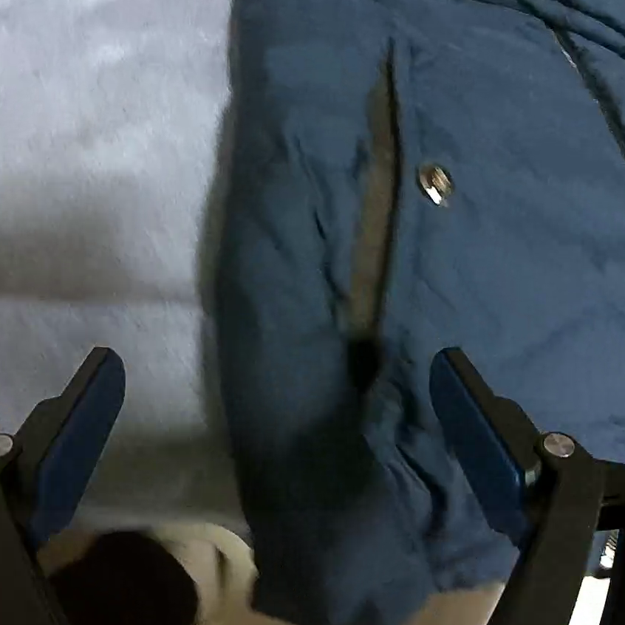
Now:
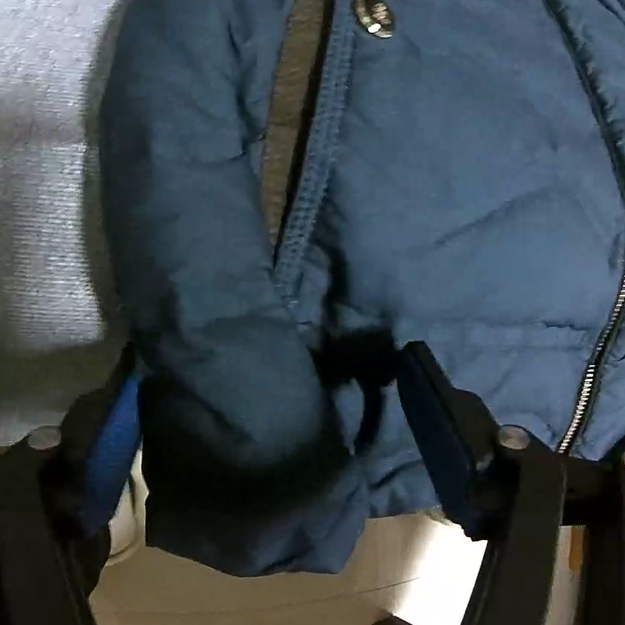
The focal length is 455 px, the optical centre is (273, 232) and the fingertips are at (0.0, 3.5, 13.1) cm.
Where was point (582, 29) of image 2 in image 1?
out of view
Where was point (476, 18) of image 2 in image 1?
[529, 151]
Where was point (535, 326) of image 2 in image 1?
[585, 428]
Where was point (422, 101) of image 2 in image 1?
[481, 254]
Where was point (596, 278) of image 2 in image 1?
out of view
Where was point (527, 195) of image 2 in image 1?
[574, 321]
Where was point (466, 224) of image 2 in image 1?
[518, 357]
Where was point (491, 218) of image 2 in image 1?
[541, 347]
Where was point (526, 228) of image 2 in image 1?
[574, 350]
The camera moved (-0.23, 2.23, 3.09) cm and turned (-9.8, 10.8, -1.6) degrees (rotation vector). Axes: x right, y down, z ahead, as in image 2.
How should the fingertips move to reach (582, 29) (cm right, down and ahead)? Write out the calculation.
In image 1: out of view, so can't triangulate
Depth: about 21.7 cm
Right of the camera: about 19.6 cm
Down from the camera: about -12.9 cm
From the fingertips = (right, down, depth) - fingertips = (19.6, -12.9, 21.7) - (0.0, 3.5, 13.1) = (19.6, -16.4, 8.6) cm
Would closing now pinch that exact spot? no
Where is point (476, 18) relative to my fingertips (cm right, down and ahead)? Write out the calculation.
In image 1: (529, 151)
Lens distortion: too large to triangulate
Depth: about 17.0 cm
Right of the camera: about 9.0 cm
Down from the camera: about -9.4 cm
From the fingertips = (right, down, depth) - fingertips = (9.0, -9.4, 17.0) - (0.0, 3.5, 13.1) = (9.0, -12.9, 3.9) cm
Would closing now pinch that exact spot? no
